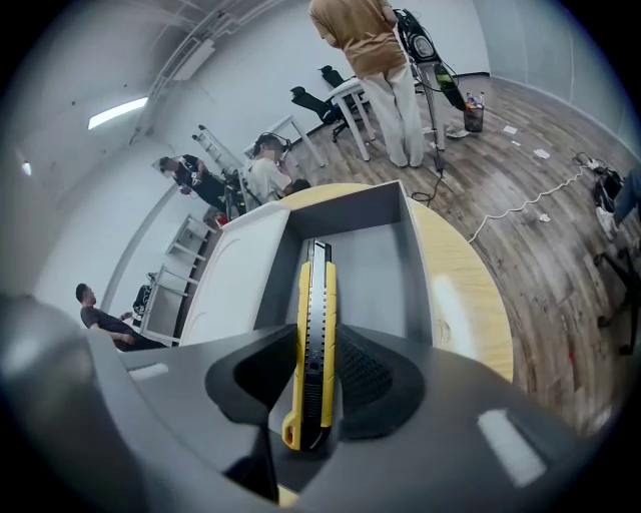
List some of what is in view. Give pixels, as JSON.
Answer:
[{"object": "open grey box", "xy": [346, 215]}, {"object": "yellow utility knife", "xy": [318, 291]}]

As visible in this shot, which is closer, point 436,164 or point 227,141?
point 436,164

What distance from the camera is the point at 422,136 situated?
77.0 cm

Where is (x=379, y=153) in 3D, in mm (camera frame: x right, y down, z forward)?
(596, -963, 1272)

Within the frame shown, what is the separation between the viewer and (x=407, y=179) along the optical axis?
968mm

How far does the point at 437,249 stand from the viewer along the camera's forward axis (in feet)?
0.55

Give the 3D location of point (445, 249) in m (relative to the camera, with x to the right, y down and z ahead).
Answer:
(0.163, -0.003, 0.161)

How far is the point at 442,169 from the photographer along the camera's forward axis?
82.7cm

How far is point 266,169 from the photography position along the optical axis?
2.761 ft

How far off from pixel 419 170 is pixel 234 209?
1.41m

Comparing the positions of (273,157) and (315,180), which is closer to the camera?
(273,157)

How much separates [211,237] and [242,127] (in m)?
2.36

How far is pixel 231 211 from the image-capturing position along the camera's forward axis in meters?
0.99

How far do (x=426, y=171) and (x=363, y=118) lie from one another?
961 millimetres

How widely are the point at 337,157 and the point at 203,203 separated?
325.9 centimetres

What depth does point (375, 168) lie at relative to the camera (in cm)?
119.8

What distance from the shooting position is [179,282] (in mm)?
2189

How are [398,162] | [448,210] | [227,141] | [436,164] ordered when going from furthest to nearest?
1. [227,141]
2. [398,162]
3. [436,164]
4. [448,210]
